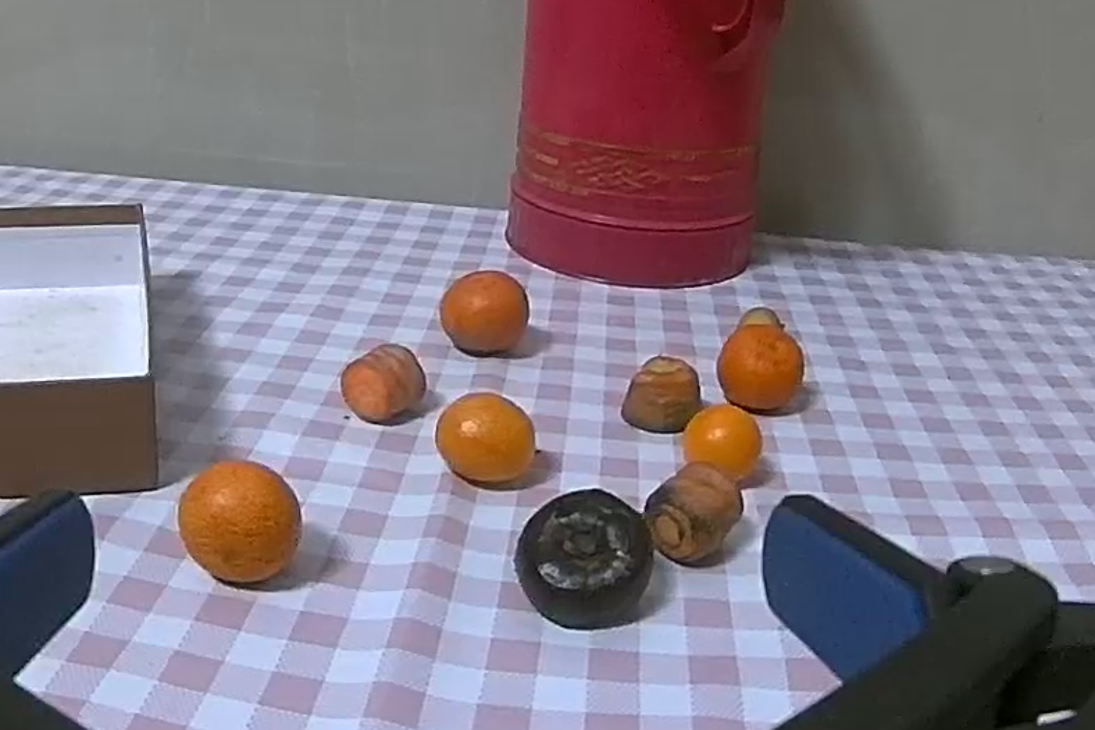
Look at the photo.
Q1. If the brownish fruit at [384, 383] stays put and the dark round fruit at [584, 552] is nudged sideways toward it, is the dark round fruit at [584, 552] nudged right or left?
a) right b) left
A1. b

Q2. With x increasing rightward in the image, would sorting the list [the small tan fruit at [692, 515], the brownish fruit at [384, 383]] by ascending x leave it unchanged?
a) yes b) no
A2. b

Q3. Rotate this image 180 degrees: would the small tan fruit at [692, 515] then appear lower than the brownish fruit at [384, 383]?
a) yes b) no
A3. b

